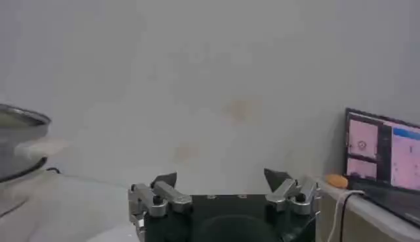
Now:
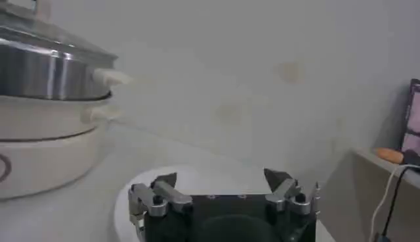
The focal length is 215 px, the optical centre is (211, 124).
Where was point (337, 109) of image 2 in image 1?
[286, 141]
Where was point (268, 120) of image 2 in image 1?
[223, 158]
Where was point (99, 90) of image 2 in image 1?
[23, 164]
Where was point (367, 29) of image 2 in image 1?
[301, 68]
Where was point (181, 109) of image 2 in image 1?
[135, 156]
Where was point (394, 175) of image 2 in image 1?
[340, 202]
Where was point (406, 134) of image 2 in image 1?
[349, 159]
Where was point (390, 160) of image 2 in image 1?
[337, 186]
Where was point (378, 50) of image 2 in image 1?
[314, 85]
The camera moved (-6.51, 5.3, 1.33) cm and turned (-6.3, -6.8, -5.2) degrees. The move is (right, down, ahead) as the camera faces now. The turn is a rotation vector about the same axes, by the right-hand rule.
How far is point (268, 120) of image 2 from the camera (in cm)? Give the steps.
In image 1: (223, 158)
Lens distortion: small
Corrected for the turn = (223, 158) rotated by (6.3, 6.8, 5.2) degrees = (247, 136)
Shift in x = 247 − 268 = -21 px
Pixels from centre = 247 − 211 = 36 px
Depth = (focal length × move right − pixels from centre × move ahead) / shift = (215 × (-6.51) − 36 × 1.33) / (-21) = (-1399.65 − 47.88) / (-21) = -1447.53 / (-21) = 68.9 cm
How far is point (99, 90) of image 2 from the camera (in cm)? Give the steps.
In image 1: (23, 164)
Lens distortion: small
Corrected for the turn = (23, 164) rotated by (6.3, 6.8, 5.2) degrees = (64, 123)
Shift in x = 64 − 99 = -35 px
Pixels from centre = 64 − 211 = -147 px
Depth = (focal length × move right − pixels from centre × move ahead) / shift = (215 × (-6.51) − (-147) × 1.33) / (-35) = (-1399.65 − (-195.51)) / (-35) = -1204.14 / (-35) = 34.4 cm
